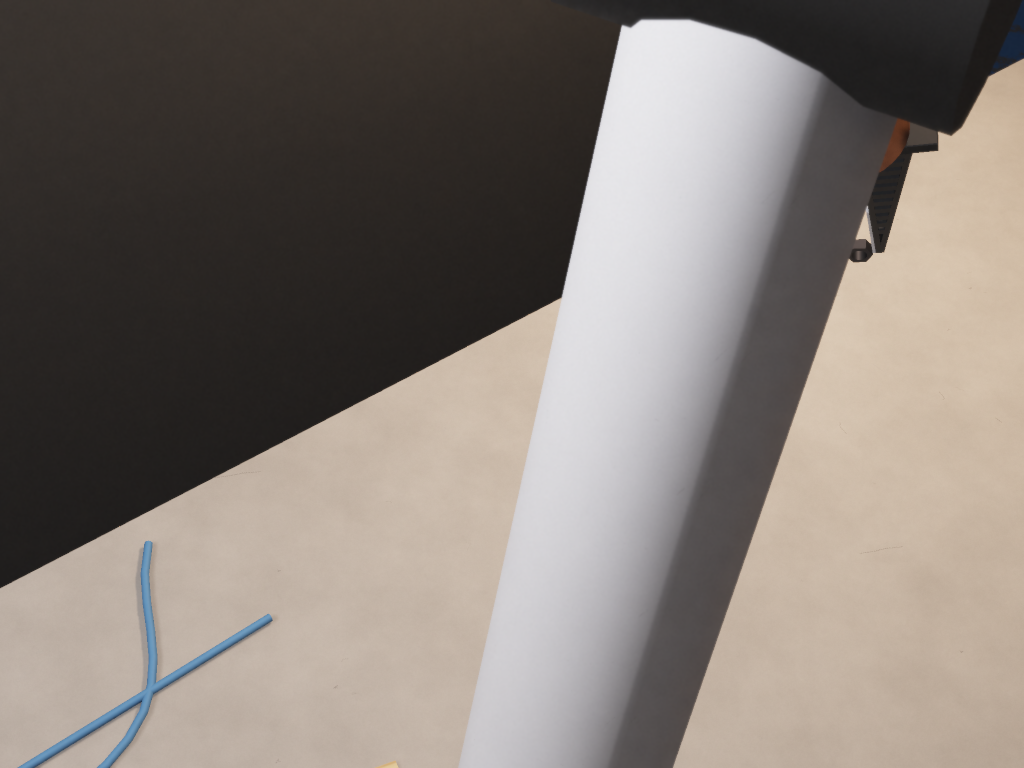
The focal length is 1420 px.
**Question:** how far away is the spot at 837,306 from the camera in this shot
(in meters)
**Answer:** 1.152 m.

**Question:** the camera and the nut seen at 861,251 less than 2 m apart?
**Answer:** Yes.

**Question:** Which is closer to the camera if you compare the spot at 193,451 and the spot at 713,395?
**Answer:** The spot at 713,395.

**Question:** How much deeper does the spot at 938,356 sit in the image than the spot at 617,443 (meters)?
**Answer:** 0.689 m.

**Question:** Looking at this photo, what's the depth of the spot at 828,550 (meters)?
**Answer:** 0.974 m.

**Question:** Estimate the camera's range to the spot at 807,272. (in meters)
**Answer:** 0.395 m.

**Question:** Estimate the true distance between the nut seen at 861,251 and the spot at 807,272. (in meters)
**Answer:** 0.432 m.

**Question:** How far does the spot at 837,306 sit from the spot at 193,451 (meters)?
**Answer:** 0.622 m.

